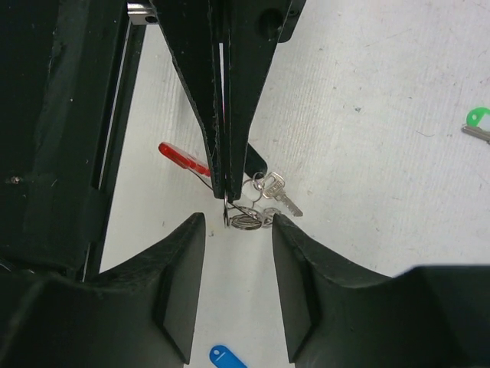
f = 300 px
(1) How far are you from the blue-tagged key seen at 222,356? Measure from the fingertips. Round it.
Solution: 23 cm
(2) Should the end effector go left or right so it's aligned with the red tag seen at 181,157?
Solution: left
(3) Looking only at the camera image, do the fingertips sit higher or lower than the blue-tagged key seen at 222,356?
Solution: higher
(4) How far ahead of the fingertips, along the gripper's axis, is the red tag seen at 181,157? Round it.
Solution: 13 cm
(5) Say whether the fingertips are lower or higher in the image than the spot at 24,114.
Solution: lower
